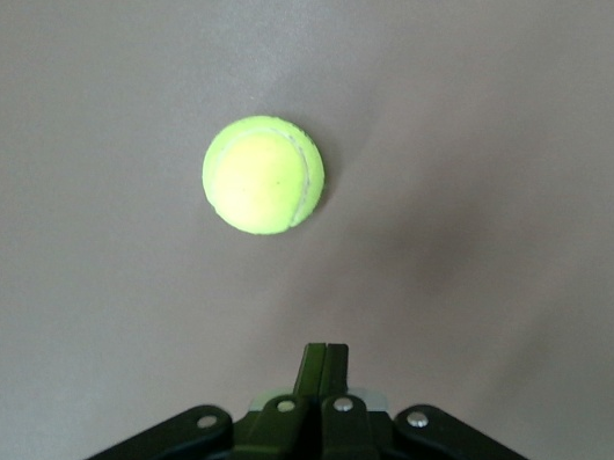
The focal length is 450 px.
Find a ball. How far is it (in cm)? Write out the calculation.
Position in the image: (262, 176)
Endpoints: (202, 175), (324, 175)
Apparent size = 324 - 202 = 122 px
Physical size ≈ 6.5 cm
Distance = focal length * physical size / apparent size = 450 * 6.5 / 122 = 24.0 cm
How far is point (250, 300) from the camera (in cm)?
29.2
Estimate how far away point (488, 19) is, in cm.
27.0
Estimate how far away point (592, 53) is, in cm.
27.7
